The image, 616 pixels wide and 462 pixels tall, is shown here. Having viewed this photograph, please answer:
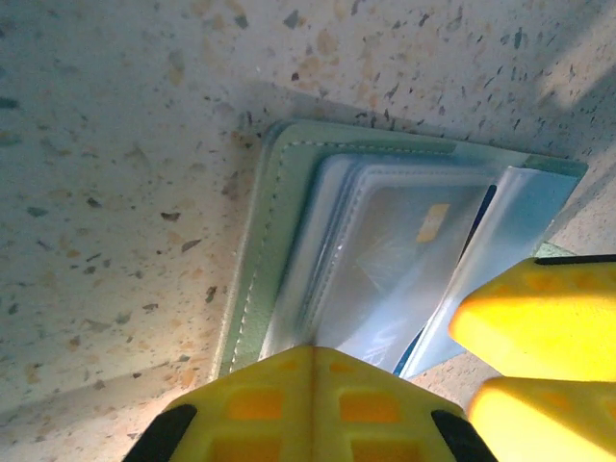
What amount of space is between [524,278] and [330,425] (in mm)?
93

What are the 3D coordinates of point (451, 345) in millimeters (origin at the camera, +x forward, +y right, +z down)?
(168, 65, 52)

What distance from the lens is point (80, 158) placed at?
5.1 centimetres

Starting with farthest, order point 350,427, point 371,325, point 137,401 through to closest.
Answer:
point 371,325 → point 137,401 → point 350,427

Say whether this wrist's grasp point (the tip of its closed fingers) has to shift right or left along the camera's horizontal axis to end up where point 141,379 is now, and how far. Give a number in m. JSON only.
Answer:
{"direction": "left", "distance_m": 0.037}

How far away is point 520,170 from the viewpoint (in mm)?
119

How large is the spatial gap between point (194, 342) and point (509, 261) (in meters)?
0.130

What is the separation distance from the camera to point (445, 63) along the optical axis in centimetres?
8.3

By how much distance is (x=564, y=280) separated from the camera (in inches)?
4.60

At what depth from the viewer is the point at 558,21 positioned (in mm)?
100

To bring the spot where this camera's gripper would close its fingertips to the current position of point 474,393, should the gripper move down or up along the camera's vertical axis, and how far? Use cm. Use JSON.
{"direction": "down", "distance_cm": 9.7}

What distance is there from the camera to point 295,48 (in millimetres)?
61

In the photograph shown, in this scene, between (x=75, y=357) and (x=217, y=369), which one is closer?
(x=75, y=357)

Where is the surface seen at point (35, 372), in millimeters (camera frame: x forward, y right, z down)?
(64, -47, 25)

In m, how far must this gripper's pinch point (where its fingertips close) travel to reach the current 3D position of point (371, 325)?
0.024

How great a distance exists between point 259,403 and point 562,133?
14.3 cm

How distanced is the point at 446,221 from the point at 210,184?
0.220ft

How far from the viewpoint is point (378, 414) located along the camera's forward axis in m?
0.071

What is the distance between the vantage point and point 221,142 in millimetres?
62

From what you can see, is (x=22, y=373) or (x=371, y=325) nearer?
(x=22, y=373)

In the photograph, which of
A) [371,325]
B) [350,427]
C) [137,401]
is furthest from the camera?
[371,325]

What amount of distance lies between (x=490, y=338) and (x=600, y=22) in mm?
102

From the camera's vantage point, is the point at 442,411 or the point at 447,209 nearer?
the point at 442,411

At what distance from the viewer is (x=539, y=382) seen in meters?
0.084

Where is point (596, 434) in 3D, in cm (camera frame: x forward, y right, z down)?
(7.1, 5.5, 3.9)

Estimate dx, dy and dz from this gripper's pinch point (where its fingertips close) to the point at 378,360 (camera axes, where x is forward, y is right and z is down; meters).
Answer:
(0.032, 0.022, 0.009)

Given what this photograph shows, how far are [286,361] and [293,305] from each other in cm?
1.2
